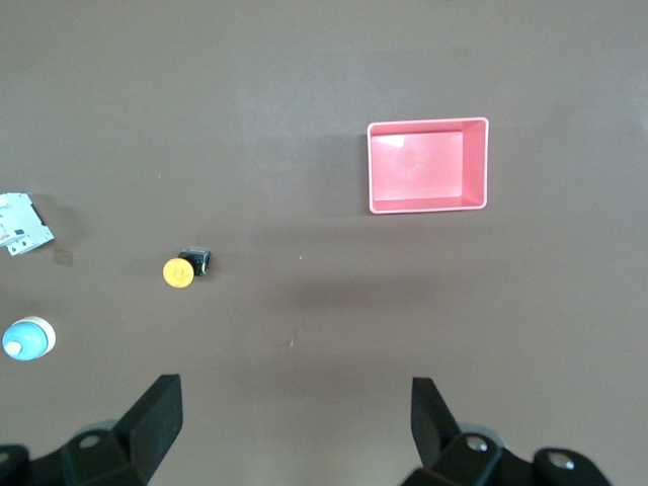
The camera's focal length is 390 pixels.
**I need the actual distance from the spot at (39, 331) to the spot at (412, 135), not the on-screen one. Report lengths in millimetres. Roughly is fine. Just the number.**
612

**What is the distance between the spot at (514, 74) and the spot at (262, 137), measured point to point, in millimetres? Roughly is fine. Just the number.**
349

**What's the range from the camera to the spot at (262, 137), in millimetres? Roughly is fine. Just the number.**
541

